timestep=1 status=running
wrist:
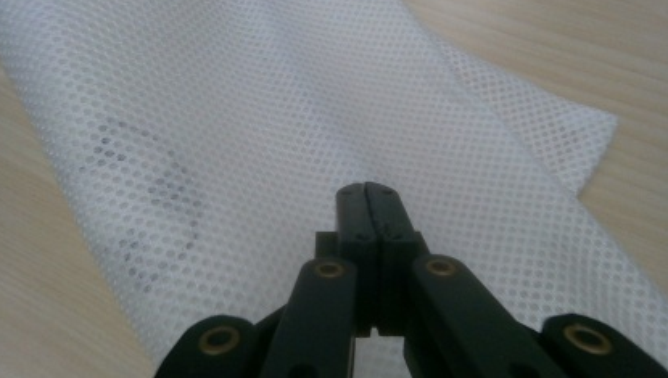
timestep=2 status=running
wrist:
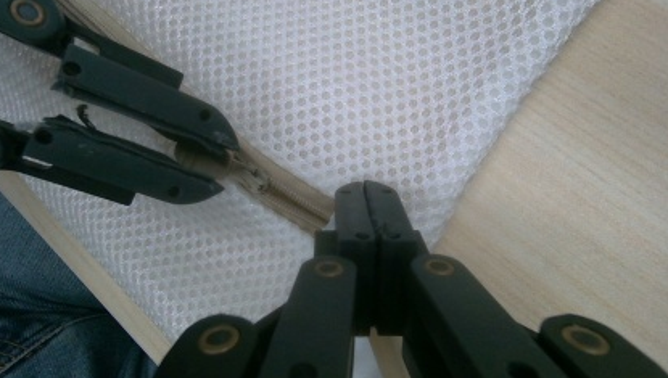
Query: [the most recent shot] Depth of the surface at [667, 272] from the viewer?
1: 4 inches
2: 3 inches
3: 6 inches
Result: 1
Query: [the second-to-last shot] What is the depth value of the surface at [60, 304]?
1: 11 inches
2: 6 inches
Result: 2
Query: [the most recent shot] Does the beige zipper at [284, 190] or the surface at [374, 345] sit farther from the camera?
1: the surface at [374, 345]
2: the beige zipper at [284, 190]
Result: 2
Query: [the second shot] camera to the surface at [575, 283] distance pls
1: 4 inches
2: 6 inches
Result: 1
